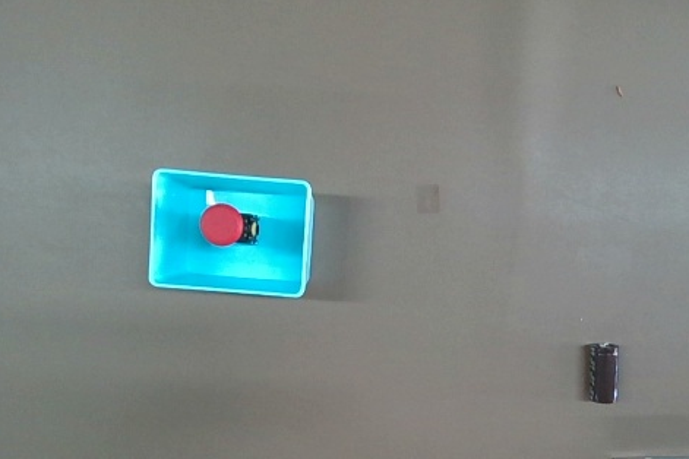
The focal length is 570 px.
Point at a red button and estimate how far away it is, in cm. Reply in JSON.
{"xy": [220, 222], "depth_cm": 50.8}
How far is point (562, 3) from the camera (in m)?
0.583
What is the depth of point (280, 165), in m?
0.587
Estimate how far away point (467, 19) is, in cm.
58.0
